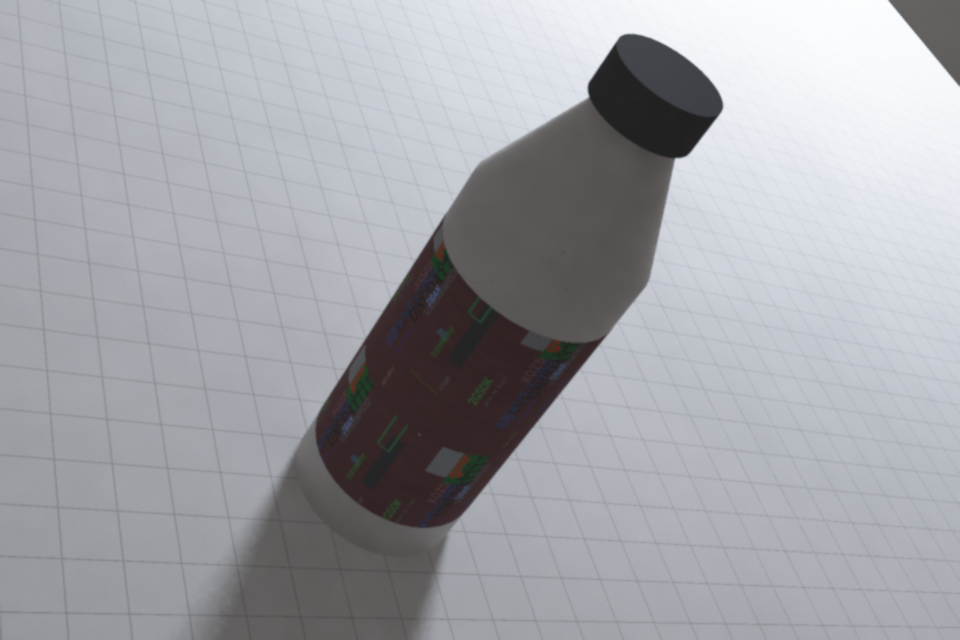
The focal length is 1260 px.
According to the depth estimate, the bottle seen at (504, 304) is 31.2cm from the camera.
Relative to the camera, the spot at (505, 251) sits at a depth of 30.6cm.
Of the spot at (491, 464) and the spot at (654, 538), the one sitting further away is the spot at (654, 538).
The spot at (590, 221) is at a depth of 30.1cm.
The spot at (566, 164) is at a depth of 30.1cm.
